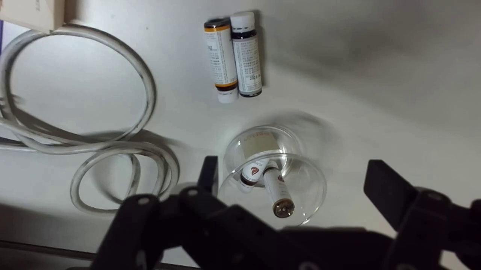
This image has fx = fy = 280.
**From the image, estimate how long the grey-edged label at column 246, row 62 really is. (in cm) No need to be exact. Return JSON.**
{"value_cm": 5}

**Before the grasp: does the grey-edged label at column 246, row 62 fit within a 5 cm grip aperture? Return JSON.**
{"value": true}

